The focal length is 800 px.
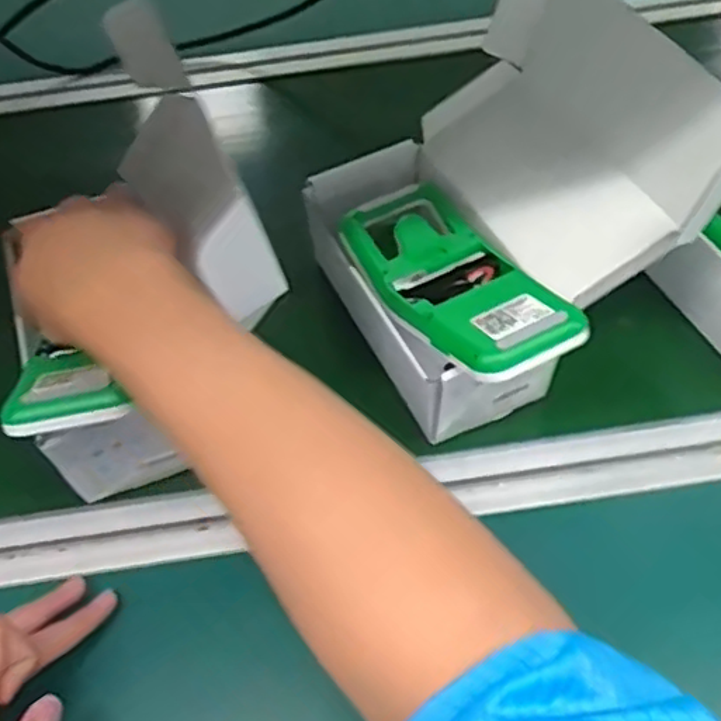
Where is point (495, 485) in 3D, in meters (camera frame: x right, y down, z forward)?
(0.083, 0.077, 0.489)

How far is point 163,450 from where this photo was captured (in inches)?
18.26

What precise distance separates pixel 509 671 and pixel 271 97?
2.019ft

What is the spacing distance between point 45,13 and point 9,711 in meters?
0.535

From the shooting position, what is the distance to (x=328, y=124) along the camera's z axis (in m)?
0.786

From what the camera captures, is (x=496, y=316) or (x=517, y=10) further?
(x=517, y=10)

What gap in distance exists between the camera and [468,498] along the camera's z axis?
1.580ft

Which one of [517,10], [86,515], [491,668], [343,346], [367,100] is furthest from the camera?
[367,100]

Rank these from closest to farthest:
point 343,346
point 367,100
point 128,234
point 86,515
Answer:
1. point 128,234
2. point 86,515
3. point 343,346
4. point 367,100

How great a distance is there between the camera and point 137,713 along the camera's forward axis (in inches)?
16.54

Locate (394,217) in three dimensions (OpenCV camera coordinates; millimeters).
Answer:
(22, -95, 532)

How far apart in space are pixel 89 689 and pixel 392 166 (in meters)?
0.385

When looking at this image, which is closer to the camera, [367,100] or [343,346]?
[343,346]

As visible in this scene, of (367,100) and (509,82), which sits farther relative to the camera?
(367,100)

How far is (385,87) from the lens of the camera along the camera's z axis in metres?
0.799

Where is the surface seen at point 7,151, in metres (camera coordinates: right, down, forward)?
(-0.327, -0.194, 0.738)

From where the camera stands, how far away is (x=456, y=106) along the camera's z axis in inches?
22.03

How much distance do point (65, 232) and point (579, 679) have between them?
328mm

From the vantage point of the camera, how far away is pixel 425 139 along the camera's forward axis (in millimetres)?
566

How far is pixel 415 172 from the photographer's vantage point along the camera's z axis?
0.578m

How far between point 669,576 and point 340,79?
1.734 feet

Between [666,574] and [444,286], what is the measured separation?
0.235 meters

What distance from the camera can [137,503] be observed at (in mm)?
479
